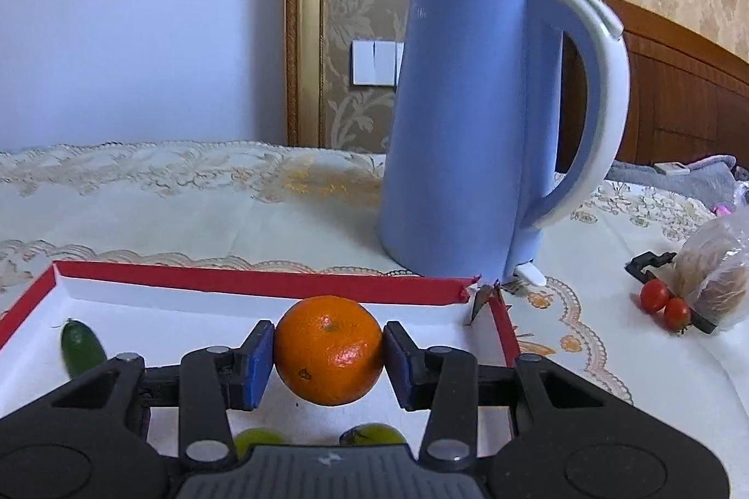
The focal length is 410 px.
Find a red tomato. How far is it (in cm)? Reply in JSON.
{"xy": [655, 293], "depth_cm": 25.9}
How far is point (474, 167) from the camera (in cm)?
26.7
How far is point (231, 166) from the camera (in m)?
0.515
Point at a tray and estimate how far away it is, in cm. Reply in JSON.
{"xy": [157, 313], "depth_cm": 26.9}
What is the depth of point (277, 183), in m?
0.469
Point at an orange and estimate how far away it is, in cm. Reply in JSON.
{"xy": [328, 340], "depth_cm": 12.4}
